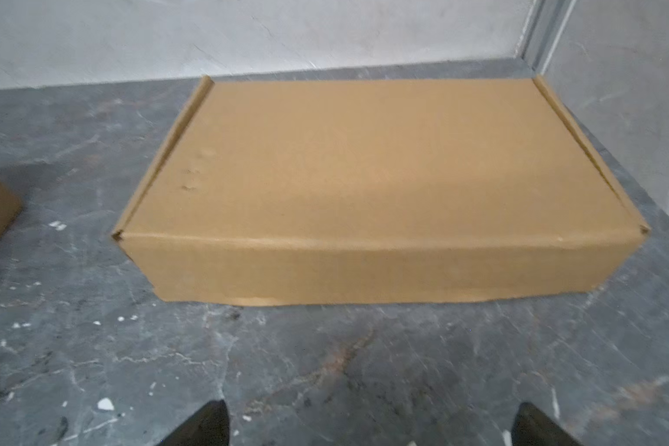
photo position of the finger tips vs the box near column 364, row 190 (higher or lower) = lower
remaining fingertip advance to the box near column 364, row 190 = 10cm
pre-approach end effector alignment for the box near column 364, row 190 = 0cm left and 4cm up
